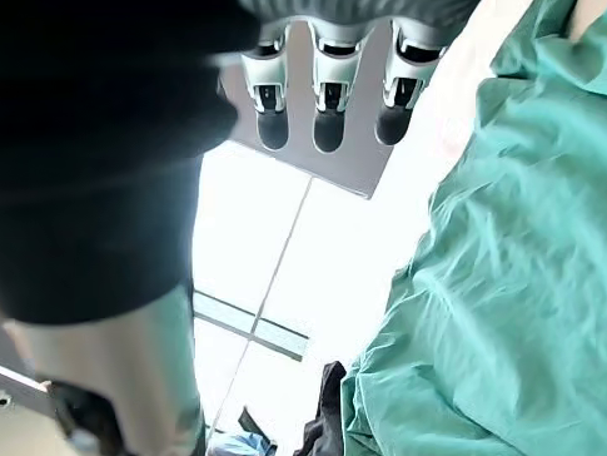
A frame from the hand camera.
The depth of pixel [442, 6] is 74 millimeters.
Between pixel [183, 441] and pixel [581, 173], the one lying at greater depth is pixel [581, 173].
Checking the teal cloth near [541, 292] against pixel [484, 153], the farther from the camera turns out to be pixel [484, 153].
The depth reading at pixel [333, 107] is 166 millimeters.
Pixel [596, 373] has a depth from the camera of 165 millimeters.
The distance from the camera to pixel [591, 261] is 189 millimeters.
